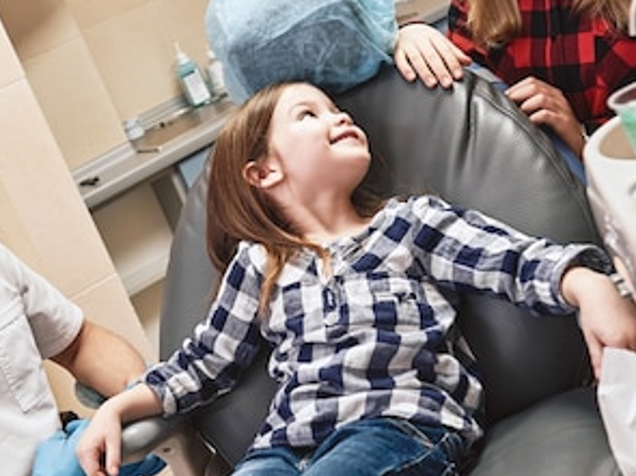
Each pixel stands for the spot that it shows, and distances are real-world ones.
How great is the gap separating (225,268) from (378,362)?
0.34m

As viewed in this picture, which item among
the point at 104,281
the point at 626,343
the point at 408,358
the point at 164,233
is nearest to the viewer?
the point at 626,343

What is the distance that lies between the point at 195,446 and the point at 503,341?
19.7 inches

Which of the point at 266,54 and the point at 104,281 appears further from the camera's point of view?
the point at 104,281

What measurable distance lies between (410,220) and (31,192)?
134 cm

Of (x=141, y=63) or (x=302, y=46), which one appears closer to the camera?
(x=302, y=46)

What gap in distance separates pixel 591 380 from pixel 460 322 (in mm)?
187

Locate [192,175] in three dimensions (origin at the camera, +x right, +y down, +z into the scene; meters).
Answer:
(-0.35, -0.18, 3.03)

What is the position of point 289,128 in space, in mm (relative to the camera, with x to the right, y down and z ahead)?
(-43, -167, 1629)

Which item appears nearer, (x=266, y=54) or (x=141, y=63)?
(x=266, y=54)

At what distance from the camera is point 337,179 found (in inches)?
63.7

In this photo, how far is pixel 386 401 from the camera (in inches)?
56.3

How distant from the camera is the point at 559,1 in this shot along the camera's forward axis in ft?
5.22

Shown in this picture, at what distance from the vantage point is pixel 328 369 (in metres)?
1.48

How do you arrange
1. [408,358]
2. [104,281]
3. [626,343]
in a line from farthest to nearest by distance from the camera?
1. [104,281]
2. [408,358]
3. [626,343]

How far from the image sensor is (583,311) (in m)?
1.22

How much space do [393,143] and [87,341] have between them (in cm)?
68

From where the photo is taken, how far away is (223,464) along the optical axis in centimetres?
169

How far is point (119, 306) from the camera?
2786mm

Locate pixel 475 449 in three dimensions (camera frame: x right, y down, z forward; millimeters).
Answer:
(203, 274, 1433)

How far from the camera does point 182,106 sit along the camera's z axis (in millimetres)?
3549

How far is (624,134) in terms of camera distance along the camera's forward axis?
3.64ft

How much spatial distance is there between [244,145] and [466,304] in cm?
44
